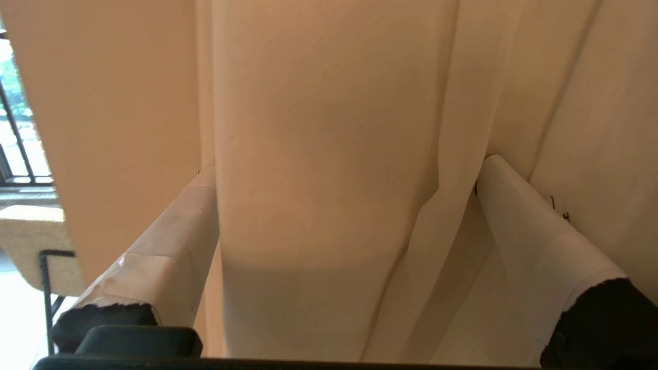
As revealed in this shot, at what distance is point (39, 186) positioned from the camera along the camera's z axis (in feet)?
5.85

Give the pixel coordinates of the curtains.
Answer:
(329, 128)

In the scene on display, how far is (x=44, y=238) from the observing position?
38.37 inches

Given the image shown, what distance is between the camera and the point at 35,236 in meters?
0.97

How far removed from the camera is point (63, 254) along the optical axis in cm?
101.7

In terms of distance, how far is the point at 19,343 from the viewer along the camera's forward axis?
137.0 cm
